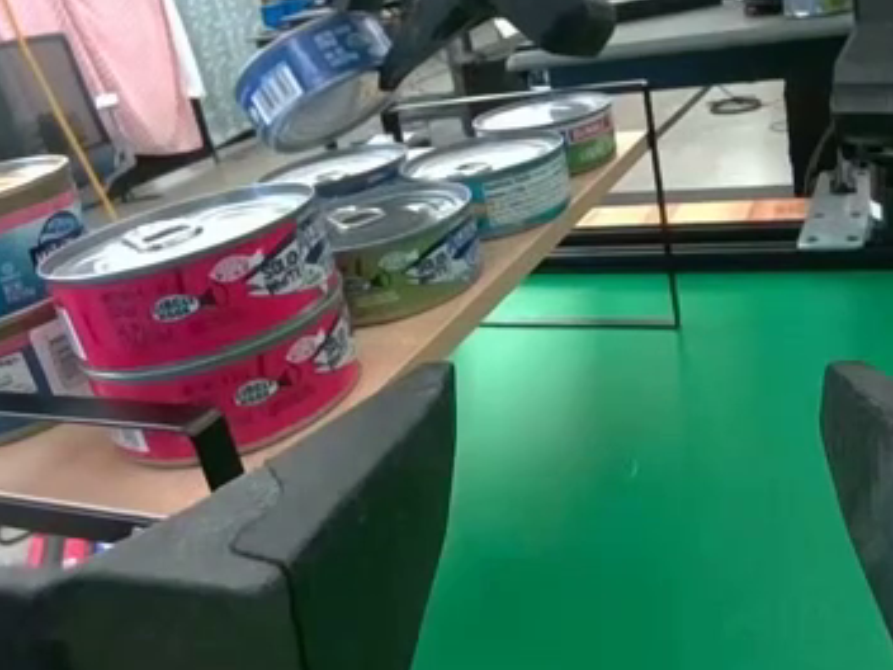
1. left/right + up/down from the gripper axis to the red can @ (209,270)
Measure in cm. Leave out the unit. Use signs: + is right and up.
[-11.1, -2.8]
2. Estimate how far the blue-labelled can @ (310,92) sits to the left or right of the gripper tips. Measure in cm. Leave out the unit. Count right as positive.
-13.5
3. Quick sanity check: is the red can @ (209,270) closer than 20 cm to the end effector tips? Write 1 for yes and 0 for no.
1
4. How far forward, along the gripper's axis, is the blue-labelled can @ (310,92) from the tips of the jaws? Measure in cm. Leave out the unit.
30.0
